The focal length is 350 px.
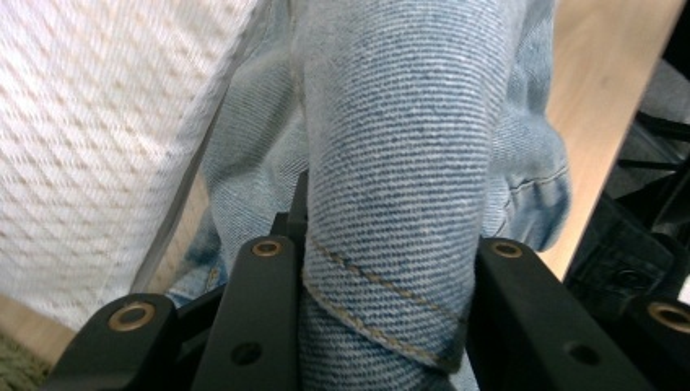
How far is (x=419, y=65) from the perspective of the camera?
0.218 feet

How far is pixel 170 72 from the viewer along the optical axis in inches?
6.15

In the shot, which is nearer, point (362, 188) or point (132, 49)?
point (362, 188)

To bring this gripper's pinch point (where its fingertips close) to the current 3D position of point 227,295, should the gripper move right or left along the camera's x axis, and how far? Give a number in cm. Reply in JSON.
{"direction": "left", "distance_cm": 3.2}

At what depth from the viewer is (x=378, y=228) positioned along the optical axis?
0.064 meters

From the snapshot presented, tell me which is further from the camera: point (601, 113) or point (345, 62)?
point (601, 113)

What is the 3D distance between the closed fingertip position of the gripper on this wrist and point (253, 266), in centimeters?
4.9

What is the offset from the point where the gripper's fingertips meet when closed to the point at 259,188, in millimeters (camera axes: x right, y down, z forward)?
(-48, -10, 46)

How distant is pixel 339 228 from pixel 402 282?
0.015 metres

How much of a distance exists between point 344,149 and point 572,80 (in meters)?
0.261

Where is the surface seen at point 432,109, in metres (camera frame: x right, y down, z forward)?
(0.016, -0.016, 0.065)

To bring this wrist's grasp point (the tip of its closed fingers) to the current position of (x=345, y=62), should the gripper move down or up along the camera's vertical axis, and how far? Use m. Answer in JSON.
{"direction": "up", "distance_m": 0.033}

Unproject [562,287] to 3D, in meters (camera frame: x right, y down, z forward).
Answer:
(0.042, 0.018, 0.067)

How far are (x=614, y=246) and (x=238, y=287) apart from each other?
0.321 m

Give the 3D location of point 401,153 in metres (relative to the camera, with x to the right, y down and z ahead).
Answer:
(0.011, -0.008, 0.065)

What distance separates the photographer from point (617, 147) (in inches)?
10.00

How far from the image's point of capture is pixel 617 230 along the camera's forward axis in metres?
0.293

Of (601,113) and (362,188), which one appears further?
(601,113)

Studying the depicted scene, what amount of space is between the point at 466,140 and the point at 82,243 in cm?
16.0

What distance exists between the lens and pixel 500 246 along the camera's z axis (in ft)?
0.267

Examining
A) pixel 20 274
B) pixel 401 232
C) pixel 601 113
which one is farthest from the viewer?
pixel 601 113

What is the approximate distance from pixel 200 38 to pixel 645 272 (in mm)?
332

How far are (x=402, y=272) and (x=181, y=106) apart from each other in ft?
0.452

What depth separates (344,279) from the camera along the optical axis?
0.063m

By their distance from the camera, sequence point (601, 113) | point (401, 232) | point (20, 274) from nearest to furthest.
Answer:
point (401, 232) < point (20, 274) < point (601, 113)

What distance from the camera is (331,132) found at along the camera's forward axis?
0.070m

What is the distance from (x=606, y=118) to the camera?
0.842ft
